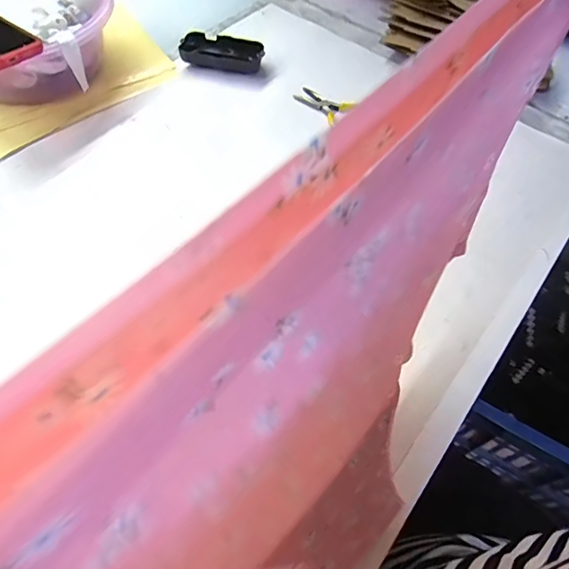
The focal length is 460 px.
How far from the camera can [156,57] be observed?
632mm

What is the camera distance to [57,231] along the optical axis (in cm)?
47.0

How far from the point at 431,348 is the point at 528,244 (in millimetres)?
454

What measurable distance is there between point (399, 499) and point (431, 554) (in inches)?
4.93

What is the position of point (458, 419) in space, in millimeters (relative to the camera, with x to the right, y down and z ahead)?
(152, 118, 402)

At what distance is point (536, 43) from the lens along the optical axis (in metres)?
0.161

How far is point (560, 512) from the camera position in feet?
2.929

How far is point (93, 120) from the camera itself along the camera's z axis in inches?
21.94

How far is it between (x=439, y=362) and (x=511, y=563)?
16.2 cm

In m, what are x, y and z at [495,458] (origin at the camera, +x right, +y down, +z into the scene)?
(0.388, 0.319, 0.845)

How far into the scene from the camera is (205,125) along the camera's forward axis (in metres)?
0.568

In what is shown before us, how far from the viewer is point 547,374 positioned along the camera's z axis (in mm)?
1010

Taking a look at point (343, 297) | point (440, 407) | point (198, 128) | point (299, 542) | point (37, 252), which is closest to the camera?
point (343, 297)

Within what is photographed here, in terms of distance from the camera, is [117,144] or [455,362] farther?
[117,144]

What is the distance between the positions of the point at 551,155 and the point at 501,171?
85mm

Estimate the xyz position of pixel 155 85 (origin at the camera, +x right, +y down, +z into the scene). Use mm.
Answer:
(-169, -261, 602)

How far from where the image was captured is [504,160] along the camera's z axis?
0.676 metres

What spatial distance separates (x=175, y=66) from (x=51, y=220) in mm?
294

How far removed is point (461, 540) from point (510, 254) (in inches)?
20.98

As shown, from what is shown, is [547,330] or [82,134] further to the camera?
[547,330]

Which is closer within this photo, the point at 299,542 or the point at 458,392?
the point at 299,542

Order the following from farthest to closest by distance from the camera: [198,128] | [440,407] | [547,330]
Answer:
[547,330] > [198,128] > [440,407]

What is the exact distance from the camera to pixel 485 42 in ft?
0.434
